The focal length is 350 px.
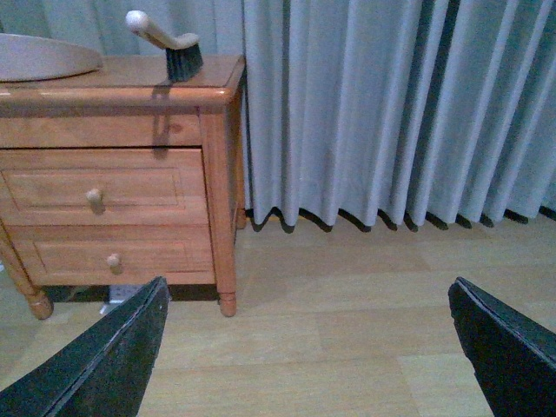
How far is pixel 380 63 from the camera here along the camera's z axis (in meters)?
0.829

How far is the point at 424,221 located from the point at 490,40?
563 millimetres

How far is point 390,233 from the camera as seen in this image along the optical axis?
1.104 metres

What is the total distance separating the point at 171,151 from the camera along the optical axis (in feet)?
1.859

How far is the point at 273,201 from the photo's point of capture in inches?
40.57

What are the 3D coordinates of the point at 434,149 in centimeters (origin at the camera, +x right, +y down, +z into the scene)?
(42.5, -17.0, 93.3)

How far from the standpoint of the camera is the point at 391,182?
3.309ft

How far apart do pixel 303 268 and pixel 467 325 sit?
2.901 feet

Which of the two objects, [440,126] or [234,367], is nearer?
[234,367]

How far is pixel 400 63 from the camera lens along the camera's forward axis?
2.617ft

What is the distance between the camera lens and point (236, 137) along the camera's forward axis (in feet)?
2.763

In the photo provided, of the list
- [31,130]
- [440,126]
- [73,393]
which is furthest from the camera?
[440,126]

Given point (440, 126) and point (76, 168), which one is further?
point (440, 126)

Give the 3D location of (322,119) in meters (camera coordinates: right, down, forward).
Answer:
(0.116, -0.242, 0.899)

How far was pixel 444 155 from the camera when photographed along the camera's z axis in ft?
3.199

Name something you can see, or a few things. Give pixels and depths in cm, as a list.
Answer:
- floor (347, 322): 79.7 cm

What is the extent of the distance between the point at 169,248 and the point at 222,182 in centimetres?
18.0

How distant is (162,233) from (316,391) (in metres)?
0.416
